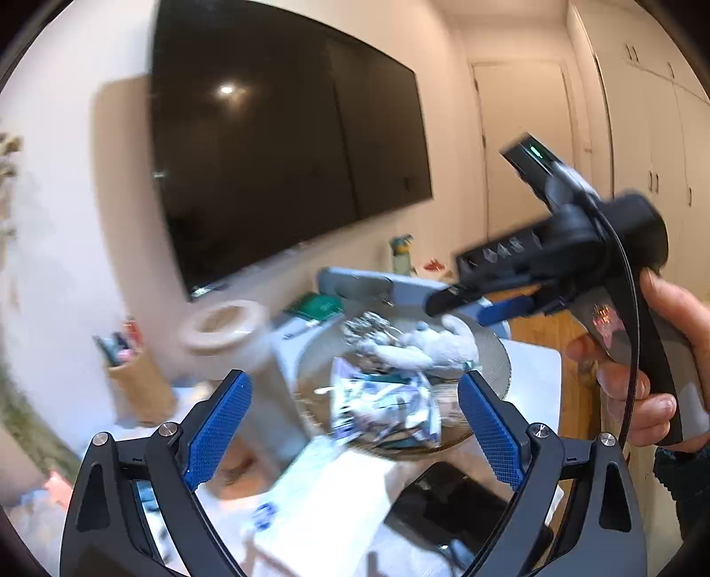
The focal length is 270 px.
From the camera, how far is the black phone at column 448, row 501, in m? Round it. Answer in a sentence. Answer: The distance from the camera to the black phone at column 448, row 501 is 0.20 metres.
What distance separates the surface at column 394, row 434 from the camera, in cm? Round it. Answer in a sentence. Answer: The range from the camera to the surface at column 394, row 434 is 24 centimetres.
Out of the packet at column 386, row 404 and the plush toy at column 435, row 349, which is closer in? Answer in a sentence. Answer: Comparing the packet at column 386, row 404 and the plush toy at column 435, row 349, the smaller distance from the camera belongs to the packet.
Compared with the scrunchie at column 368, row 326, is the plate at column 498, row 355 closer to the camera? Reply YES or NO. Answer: YES
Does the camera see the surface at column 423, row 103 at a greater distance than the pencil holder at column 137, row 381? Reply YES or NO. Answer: YES
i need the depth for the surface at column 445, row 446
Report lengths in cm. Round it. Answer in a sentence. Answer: The distance from the camera to the surface at column 445, row 446 is 23 centimetres.
